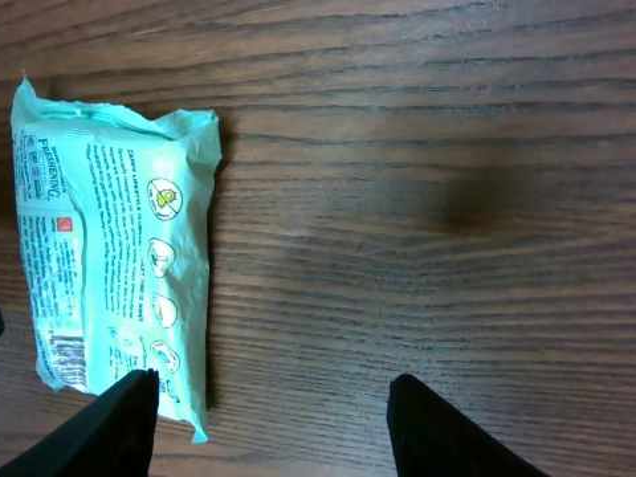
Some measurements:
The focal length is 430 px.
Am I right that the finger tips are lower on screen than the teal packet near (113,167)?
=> yes
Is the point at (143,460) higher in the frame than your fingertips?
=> no
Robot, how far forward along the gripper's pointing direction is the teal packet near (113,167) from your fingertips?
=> 0.056 m
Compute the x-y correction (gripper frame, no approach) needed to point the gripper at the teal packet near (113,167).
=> 0.050 m left / 0.036 m up
